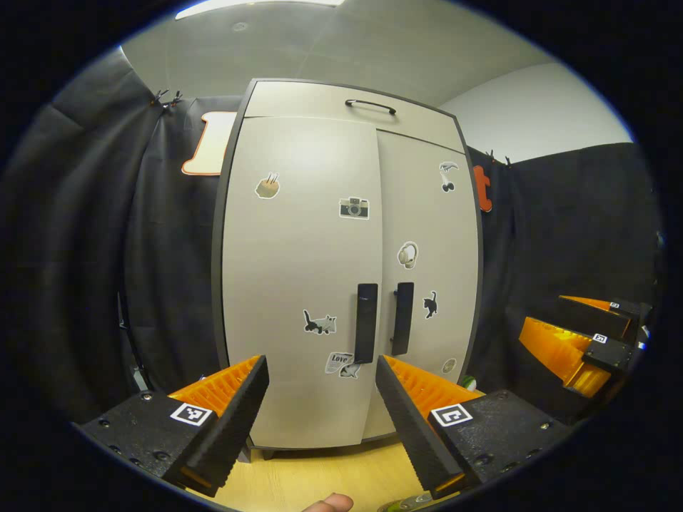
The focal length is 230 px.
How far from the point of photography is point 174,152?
0.545 m

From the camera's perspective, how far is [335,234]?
1.079 feet

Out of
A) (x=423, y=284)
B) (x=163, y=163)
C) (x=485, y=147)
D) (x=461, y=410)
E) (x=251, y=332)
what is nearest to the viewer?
(x=461, y=410)

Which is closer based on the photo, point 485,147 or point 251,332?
point 251,332

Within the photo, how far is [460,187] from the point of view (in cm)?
42.0

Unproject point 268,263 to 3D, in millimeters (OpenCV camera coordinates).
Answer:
(-101, 12, 304)

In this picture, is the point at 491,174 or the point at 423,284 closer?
the point at 423,284

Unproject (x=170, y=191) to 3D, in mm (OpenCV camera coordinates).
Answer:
(-540, -240, 554)

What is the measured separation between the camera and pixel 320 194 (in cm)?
32.7

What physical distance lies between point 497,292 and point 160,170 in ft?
4.973

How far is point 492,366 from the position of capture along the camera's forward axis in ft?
3.137

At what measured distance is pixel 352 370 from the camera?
326 millimetres

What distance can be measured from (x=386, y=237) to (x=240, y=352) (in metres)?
0.309

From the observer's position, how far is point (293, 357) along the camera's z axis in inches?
12.06

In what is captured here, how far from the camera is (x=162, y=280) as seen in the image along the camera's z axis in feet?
1.802

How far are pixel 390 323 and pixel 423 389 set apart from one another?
0.269 m

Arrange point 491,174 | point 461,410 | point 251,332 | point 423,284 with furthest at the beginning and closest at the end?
point 491,174 → point 423,284 → point 251,332 → point 461,410

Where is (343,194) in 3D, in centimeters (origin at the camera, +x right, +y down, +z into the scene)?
(0.4, -10.6, 33.5)

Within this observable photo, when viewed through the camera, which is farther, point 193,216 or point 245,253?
point 193,216

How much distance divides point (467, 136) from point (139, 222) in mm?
2124

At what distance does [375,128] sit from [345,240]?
252 mm

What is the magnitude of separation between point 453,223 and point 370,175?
196 mm

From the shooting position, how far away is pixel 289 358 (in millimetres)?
305
